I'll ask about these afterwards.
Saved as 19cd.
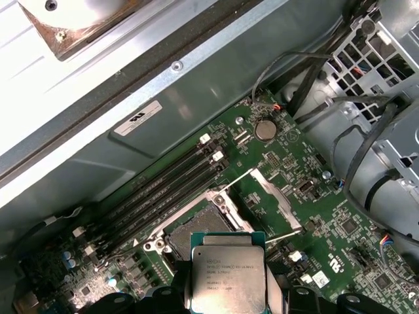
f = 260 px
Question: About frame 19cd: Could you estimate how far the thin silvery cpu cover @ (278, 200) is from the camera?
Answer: ~25.1 cm

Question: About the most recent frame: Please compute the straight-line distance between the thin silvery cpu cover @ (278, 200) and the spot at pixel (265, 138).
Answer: ~6.2 cm

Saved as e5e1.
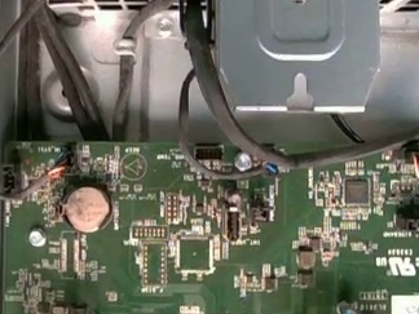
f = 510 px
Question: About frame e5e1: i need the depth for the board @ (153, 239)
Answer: ~23.6 cm

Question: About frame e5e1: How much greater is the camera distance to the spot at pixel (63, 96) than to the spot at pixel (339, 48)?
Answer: ~9.2 cm

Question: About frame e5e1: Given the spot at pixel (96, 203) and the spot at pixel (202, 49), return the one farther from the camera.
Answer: the spot at pixel (96, 203)

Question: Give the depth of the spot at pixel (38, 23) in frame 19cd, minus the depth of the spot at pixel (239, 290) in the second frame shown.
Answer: 5.6 cm

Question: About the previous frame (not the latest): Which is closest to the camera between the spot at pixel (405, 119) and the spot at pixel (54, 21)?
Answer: the spot at pixel (405, 119)

